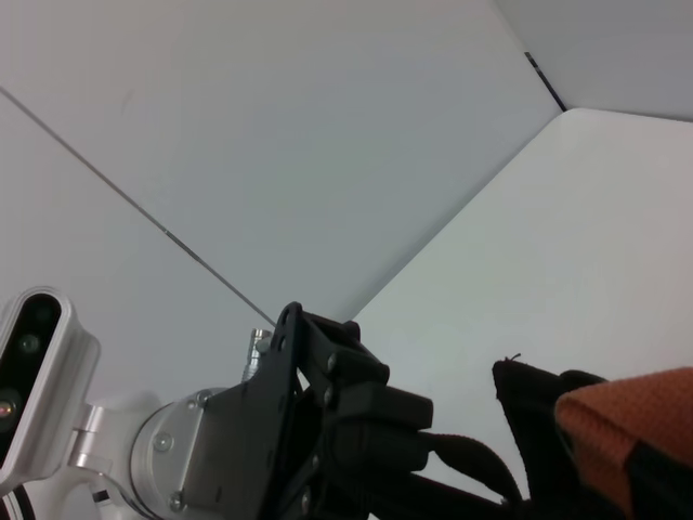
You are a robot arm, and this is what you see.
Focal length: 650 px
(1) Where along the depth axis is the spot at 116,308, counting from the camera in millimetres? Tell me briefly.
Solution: The scene depth at the spot at 116,308 is 685 millimeters.
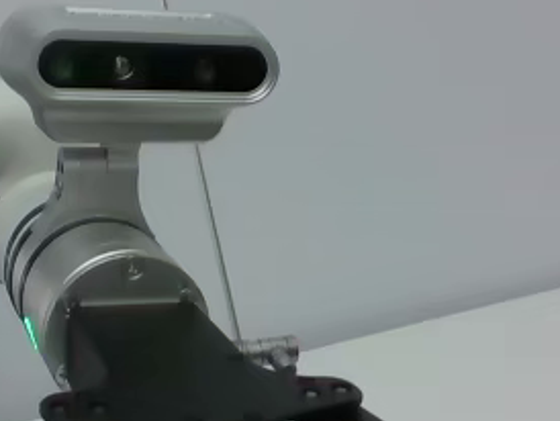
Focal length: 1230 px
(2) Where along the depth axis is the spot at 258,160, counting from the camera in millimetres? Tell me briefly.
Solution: The scene depth at the spot at 258,160 is 869 millimeters.
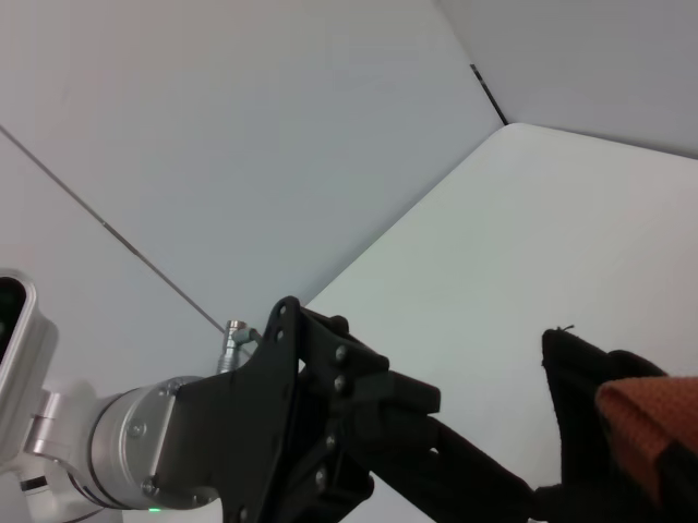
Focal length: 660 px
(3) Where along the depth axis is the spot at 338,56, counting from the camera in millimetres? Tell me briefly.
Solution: The scene depth at the spot at 338,56 is 707 millimeters.
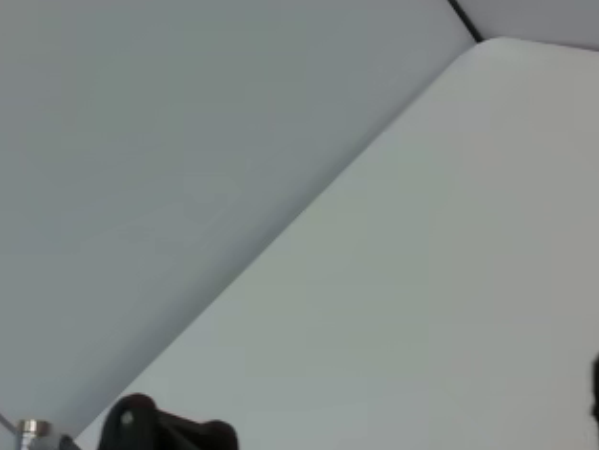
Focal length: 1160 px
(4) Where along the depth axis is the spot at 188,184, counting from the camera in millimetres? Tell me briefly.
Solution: The scene depth at the spot at 188,184 is 765 millimeters.
